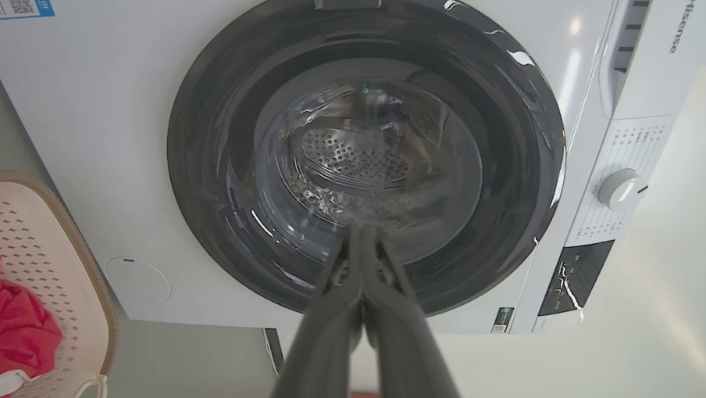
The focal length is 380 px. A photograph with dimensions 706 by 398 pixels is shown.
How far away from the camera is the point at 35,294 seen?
1.652 ft

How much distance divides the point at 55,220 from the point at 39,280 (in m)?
0.109

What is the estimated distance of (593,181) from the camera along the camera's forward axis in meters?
0.529

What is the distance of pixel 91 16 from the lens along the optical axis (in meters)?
0.452

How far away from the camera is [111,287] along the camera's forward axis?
2.332 feet

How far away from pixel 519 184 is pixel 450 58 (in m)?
0.190

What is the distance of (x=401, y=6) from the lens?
0.388m

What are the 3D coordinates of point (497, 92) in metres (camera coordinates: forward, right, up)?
(0.432, 0.164, 0.120)

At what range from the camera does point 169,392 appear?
966 millimetres

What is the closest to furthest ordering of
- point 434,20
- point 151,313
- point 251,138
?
point 434,20 → point 251,138 → point 151,313

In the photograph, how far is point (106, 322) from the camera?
0.518 metres

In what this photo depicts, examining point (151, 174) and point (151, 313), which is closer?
point (151, 174)

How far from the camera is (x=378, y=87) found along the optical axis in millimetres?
476

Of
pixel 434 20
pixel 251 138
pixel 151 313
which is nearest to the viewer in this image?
pixel 434 20

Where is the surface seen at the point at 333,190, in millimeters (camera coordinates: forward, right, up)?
(587, -29, 12)

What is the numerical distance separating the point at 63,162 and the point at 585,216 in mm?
770

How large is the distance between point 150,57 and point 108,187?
8.76 inches

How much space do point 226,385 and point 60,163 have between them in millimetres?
985

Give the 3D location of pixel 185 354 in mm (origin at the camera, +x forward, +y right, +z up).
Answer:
(1050, -457, -426)

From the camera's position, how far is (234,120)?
1.585 ft

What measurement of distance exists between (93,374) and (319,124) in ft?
1.463

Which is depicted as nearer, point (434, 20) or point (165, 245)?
point (434, 20)
